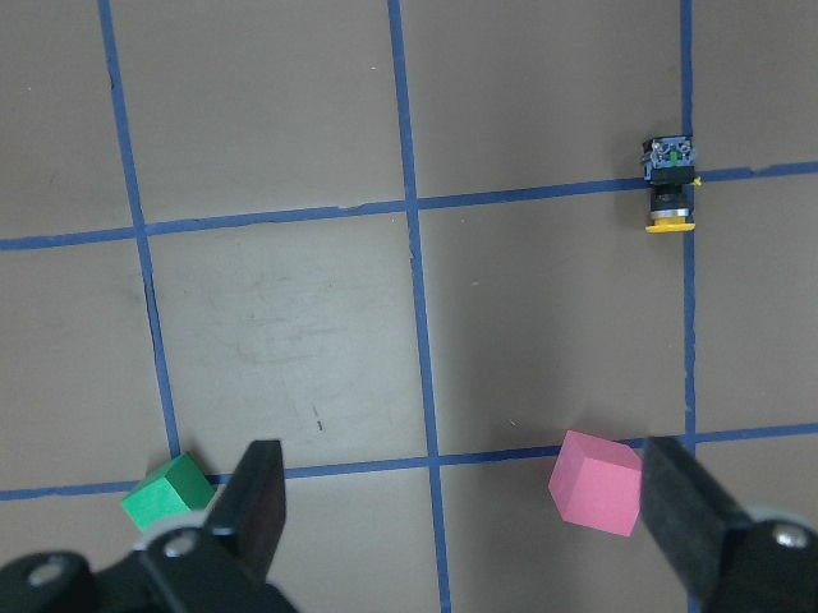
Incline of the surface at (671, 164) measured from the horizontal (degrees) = 7
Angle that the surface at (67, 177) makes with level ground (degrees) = 0
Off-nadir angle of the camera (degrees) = 11
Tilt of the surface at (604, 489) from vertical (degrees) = 88
